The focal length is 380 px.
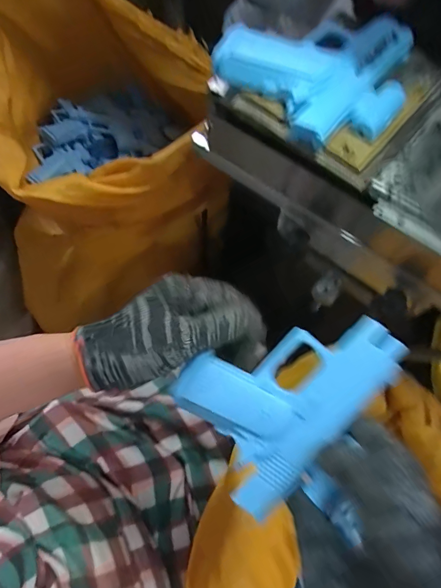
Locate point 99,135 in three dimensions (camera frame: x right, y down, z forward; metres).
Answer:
(-0.249, -0.328, 0.776)

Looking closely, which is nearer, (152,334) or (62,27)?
(152,334)

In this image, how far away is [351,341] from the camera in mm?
252

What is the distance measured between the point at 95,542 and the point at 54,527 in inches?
1.44

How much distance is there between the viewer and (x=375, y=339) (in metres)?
0.25

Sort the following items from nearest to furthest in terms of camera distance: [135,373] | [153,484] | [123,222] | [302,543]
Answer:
[302,543]
[135,373]
[153,484]
[123,222]

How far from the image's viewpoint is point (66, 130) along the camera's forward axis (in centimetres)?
75.4

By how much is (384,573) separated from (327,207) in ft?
0.97

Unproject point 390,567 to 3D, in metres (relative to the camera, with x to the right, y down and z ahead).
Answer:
(0.077, 0.123, 0.171)

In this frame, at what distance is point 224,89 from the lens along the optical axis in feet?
0.98

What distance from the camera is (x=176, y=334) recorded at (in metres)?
0.25

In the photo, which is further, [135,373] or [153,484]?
[153,484]

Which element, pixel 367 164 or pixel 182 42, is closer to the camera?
pixel 367 164

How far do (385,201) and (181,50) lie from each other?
521 mm

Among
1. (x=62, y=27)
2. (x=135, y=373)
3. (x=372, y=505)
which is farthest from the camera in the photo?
(x=62, y=27)

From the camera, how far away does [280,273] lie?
2.901ft

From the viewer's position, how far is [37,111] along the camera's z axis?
75.8 cm

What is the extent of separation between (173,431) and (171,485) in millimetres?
57

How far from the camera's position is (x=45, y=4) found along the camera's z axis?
0.64 m

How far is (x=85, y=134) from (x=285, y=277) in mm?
527

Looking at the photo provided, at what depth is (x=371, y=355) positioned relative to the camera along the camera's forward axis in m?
0.25

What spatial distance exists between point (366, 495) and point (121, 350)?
0.16 metres

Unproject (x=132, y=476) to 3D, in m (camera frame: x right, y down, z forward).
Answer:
(-0.097, 0.200, 0.414)
